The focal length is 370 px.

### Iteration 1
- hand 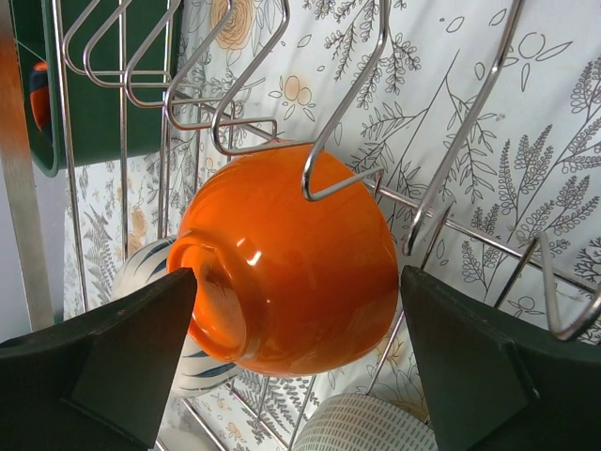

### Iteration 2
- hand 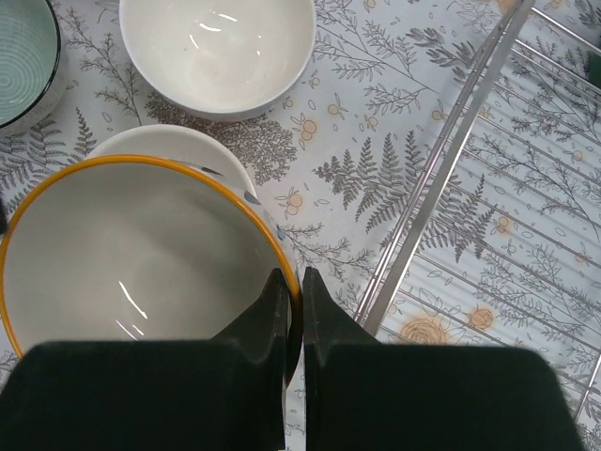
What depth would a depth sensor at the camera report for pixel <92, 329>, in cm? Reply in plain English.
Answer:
Measured from the camera, pixel <92, 329> is 15.5 cm away.
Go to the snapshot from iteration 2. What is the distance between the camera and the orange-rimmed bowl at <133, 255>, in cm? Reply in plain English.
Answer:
Relative to the camera, the orange-rimmed bowl at <133, 255> sits at a depth of 16.3 cm.
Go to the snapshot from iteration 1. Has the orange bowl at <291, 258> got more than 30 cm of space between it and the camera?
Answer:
no
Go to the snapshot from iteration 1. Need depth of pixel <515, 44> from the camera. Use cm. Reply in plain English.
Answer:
Pixel <515, 44> appears at a camera distance of 13.0 cm.
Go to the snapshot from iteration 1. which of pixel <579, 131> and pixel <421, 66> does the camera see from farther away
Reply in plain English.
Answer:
From the camera's viewpoint, the farther of pixel <579, 131> and pixel <421, 66> is pixel <421, 66>.
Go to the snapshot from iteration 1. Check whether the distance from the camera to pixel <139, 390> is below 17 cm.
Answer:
yes
